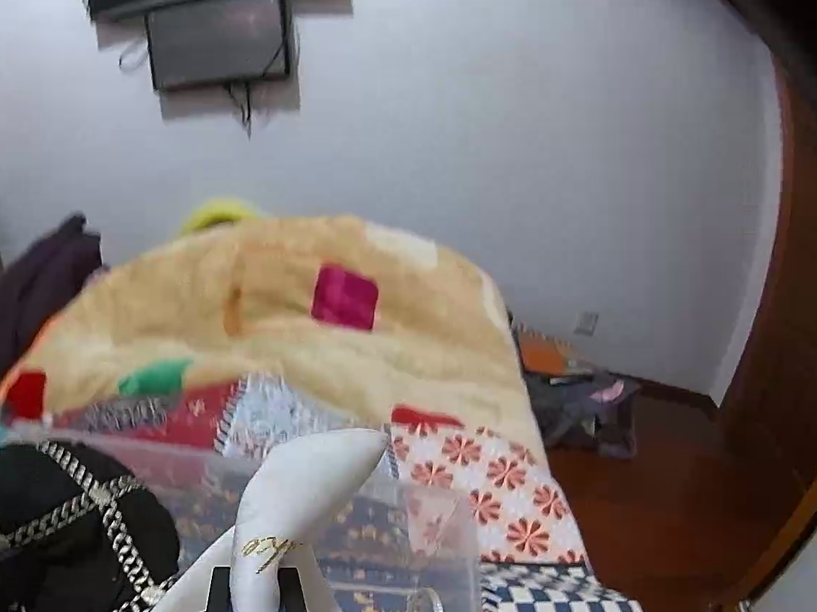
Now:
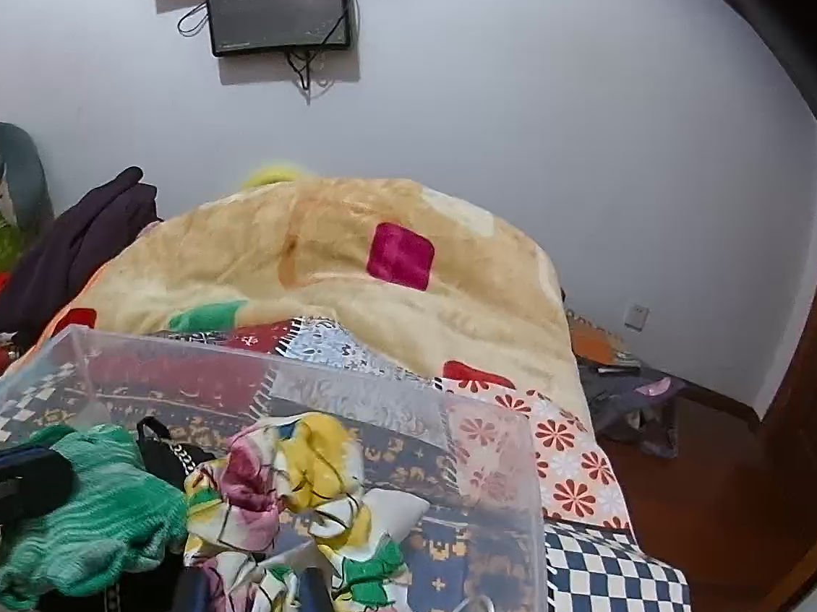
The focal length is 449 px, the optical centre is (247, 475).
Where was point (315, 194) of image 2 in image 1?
[258, 240]
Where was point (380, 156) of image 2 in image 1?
[322, 185]
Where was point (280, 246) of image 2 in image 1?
[225, 296]
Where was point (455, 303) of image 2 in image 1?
[401, 341]
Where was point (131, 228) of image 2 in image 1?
[77, 278]
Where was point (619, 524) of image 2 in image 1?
[574, 557]
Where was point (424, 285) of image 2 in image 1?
[369, 326]
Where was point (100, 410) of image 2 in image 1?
hidden
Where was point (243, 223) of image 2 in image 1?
[187, 273]
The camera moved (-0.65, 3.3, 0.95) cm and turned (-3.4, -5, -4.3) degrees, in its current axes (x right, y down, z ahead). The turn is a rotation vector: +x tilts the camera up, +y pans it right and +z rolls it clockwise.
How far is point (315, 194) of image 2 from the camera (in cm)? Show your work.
In image 1: (258, 240)
Lens distortion: too large to triangulate
Depth ≈ 53.6 cm
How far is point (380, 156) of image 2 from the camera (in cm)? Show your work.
In image 1: (322, 185)
Lens distortion: too large to triangulate
Depth ≈ 101.9 cm
